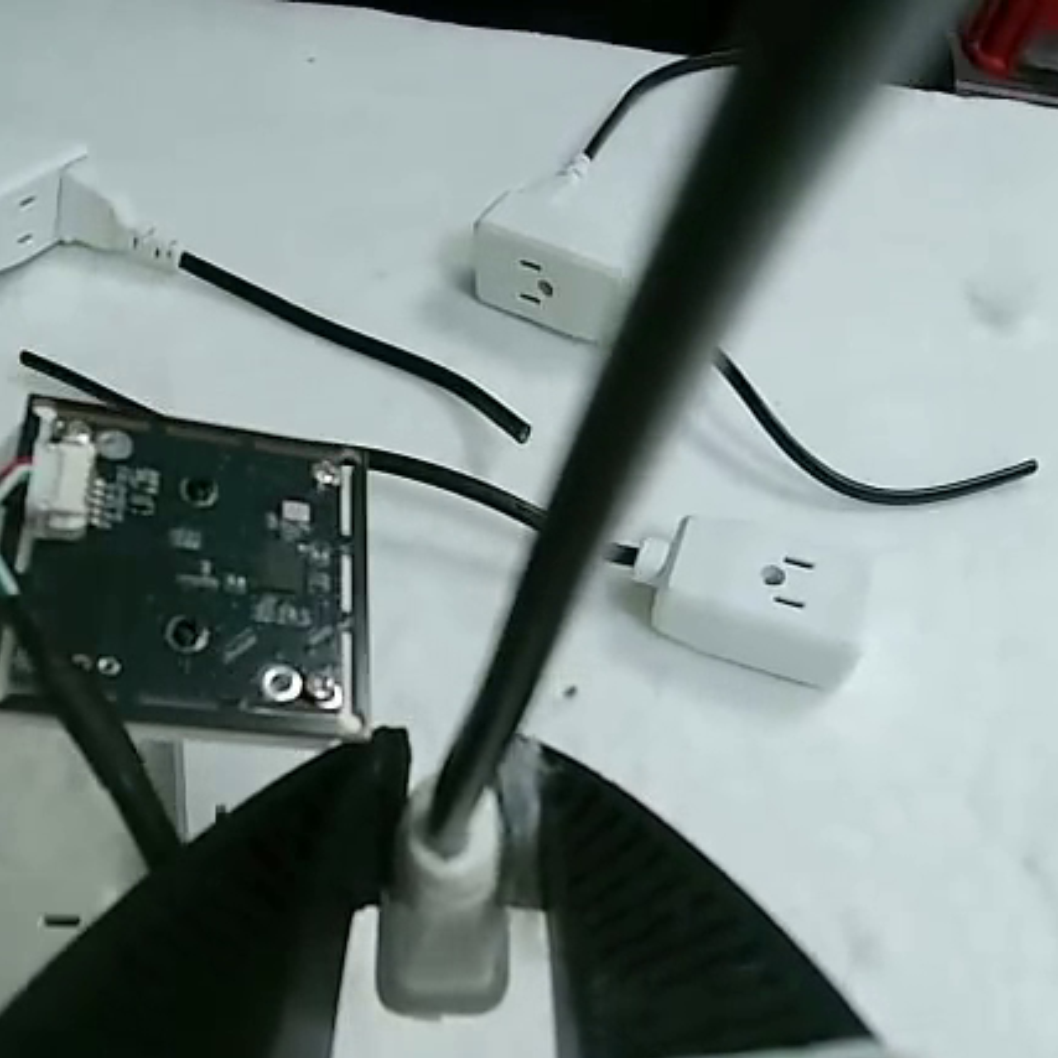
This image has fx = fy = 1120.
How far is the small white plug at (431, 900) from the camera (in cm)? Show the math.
True span: about 1.4 cm
Edge pixels: (381, 899), (505, 903)
Apparent span = sqrt((505 - 381)^2 + (903 - 899)^2) = 124 px
Distance = focal length * true span / apparent span = 1120 * 1.4 / 124 = 12.6 cm
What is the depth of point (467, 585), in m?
0.28
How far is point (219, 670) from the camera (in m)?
0.16
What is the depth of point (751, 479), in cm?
30.6
